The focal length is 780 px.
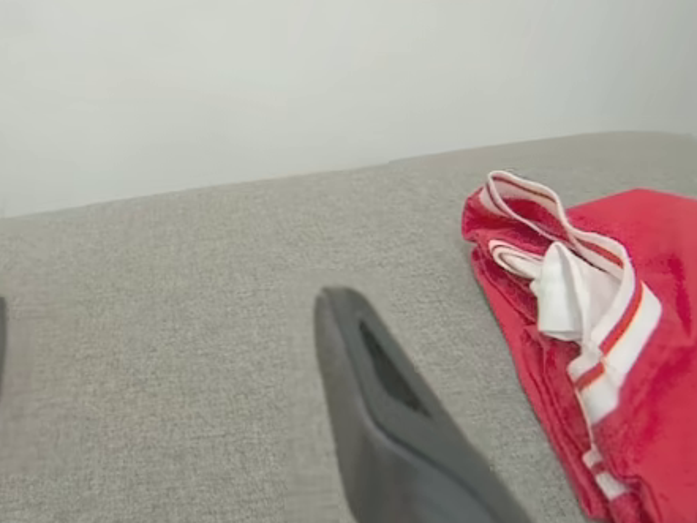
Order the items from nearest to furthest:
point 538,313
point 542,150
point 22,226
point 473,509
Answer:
point 473,509 < point 538,313 < point 22,226 < point 542,150

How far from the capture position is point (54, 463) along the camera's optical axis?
267 millimetres

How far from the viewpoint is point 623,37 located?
70.4 centimetres

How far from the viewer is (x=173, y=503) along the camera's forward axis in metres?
0.254

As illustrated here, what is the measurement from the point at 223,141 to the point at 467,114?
210 millimetres

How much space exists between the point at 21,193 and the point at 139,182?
10.7cm

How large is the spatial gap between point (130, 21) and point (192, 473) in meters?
0.453

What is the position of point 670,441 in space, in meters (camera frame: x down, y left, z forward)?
(0.053, -0.093, 0.247)

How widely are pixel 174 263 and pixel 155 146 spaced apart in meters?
0.296

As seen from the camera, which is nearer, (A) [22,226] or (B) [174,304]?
(B) [174,304]

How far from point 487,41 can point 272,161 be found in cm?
20.0

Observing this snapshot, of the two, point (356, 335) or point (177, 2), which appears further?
point (177, 2)

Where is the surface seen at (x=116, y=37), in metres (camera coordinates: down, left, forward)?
(-0.184, 0.187, 0.612)

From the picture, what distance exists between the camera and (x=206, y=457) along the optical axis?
10.69 inches

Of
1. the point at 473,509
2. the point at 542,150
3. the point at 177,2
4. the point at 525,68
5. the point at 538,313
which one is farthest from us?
the point at 525,68

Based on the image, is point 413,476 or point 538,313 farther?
point 538,313

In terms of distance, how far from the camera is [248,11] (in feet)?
2.057

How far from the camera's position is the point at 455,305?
1.162 feet

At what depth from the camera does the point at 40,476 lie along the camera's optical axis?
261 mm

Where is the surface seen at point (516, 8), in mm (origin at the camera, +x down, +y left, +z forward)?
(-205, -131, 674)

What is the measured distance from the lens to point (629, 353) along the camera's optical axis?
0.850 feet

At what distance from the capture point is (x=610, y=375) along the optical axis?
253 mm

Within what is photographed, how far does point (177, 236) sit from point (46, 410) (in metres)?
0.154
